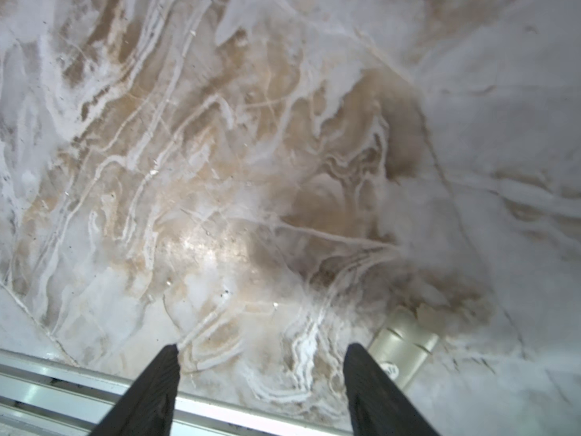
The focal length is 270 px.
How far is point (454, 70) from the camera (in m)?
0.102
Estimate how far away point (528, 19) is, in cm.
9.4
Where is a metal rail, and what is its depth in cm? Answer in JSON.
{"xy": [11, 382], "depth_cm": 20.7}
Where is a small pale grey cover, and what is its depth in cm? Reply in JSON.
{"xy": [404, 348], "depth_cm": 12.7}
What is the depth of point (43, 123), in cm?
15.2
